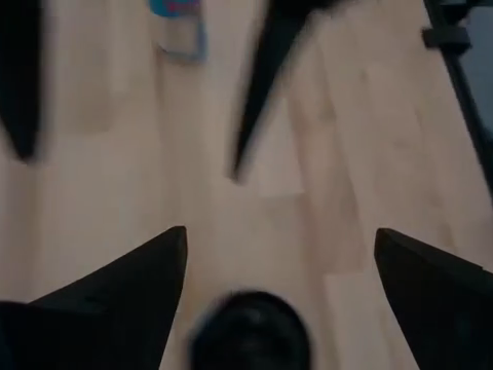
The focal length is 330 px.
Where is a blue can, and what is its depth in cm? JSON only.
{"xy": [178, 20], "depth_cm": 30.0}
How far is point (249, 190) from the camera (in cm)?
32.7
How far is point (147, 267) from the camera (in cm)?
7.3
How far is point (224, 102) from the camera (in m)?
0.353
